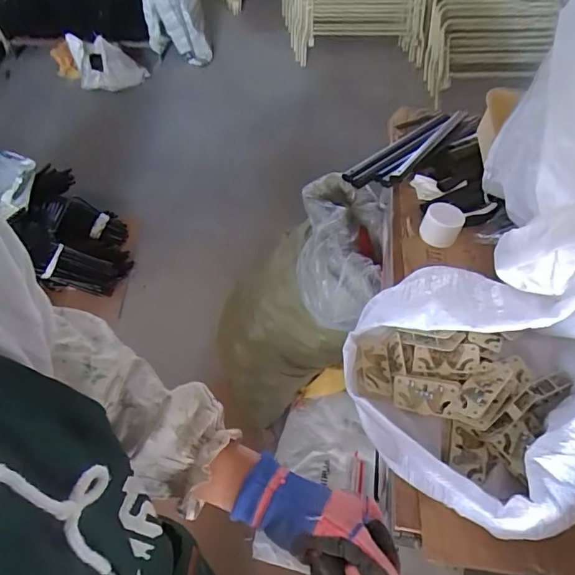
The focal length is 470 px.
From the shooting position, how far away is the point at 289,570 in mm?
1245

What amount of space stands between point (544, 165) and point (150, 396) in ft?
1.753

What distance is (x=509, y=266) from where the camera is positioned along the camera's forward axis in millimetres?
562

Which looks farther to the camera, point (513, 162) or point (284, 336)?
point (284, 336)

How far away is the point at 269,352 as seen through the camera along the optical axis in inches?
54.48

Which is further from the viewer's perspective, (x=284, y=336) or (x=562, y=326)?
(x=284, y=336)

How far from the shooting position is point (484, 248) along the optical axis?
794mm

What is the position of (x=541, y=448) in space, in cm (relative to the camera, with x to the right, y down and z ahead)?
(24.3, 15.4, 45.4)

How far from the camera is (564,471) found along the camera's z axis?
0.444m

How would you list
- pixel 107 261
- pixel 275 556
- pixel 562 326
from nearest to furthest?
pixel 562 326, pixel 275 556, pixel 107 261

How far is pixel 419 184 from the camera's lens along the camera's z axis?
939mm

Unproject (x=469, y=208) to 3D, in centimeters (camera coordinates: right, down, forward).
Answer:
(34.3, -14.9, 89.4)

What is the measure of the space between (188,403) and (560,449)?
0.349m

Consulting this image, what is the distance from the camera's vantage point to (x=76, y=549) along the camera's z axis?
241 millimetres

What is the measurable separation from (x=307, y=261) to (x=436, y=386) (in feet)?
2.280

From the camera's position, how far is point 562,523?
457 millimetres

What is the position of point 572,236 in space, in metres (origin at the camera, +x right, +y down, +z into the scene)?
(0.284, -0.051, 0.473)

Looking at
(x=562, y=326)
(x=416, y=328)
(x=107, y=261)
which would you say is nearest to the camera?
(x=562, y=326)

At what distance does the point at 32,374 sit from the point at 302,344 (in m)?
1.082

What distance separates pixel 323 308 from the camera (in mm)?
1241

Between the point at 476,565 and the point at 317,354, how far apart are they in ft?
2.779

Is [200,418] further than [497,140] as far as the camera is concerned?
No

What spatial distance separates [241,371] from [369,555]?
1131 mm
